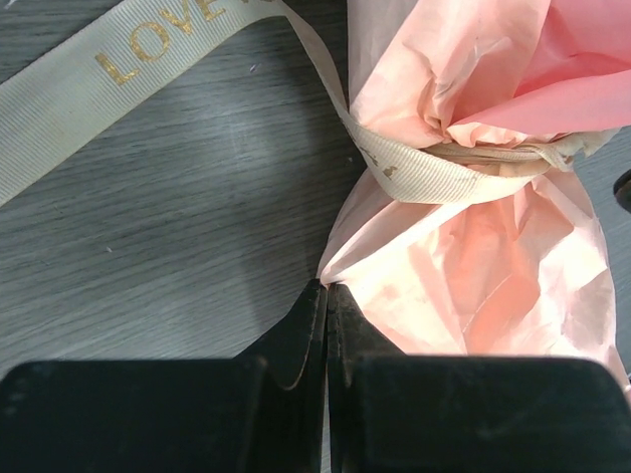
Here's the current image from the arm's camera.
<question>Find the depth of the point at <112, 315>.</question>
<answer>0.156 m</answer>
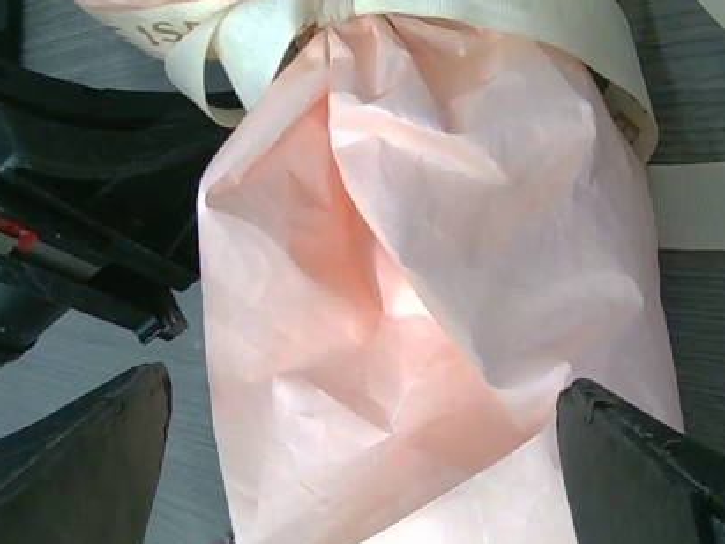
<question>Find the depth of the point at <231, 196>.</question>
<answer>0.178 m</answer>
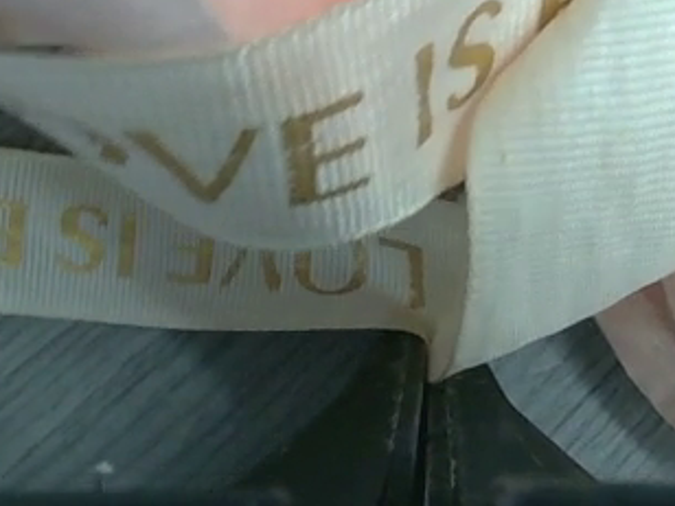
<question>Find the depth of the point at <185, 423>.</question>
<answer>0.149 m</answer>
